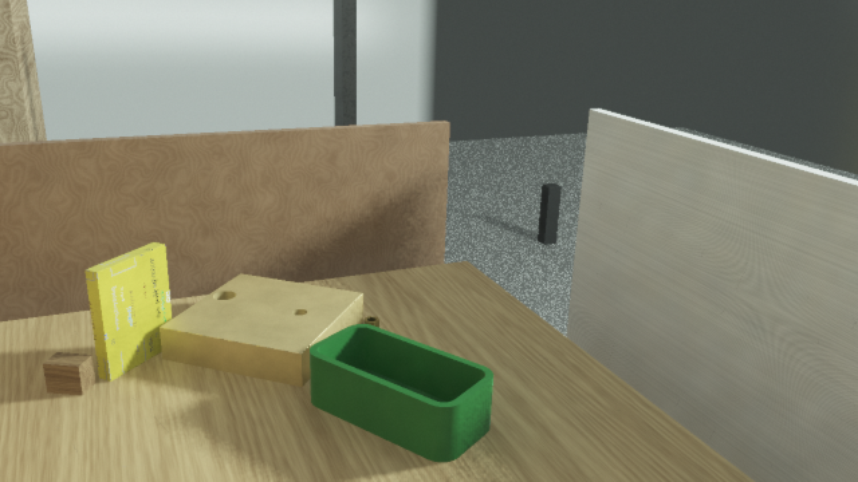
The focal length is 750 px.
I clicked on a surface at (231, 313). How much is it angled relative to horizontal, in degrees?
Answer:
0 deg
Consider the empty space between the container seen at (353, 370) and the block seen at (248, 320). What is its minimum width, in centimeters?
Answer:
2 centimeters
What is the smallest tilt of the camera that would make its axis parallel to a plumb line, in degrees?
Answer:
70 deg
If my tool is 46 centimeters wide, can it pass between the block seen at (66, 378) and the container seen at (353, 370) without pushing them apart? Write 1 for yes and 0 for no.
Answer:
0
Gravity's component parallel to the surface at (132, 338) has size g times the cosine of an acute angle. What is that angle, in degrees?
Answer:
0 deg
